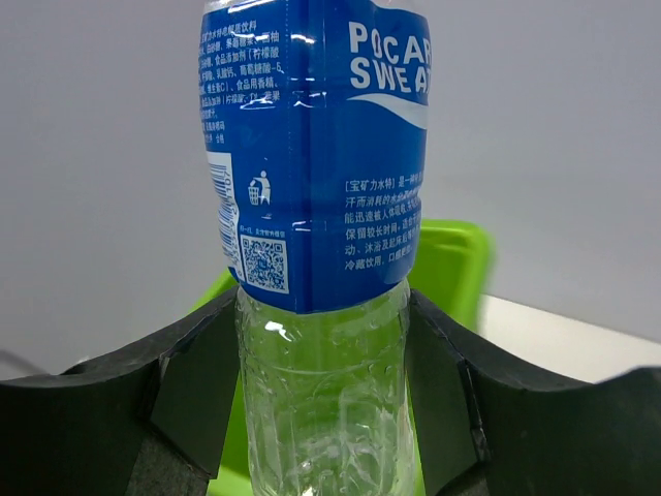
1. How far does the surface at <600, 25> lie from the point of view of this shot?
41.8 cm
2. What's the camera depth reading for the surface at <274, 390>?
11.5 cm
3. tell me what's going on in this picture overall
a clear plastic bottle with a blue pocari sweat label is held upright between two black gripper fingers. behind it is a bright green container, out of focus, against a plain pale grey background.
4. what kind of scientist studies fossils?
a paleontologist
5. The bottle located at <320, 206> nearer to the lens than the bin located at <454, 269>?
yes
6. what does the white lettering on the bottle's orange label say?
the label is blue, and it says pocari sweat
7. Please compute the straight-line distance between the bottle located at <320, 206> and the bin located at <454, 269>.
35.1 cm
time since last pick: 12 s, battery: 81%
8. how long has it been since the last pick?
12 seconds
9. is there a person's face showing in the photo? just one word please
no
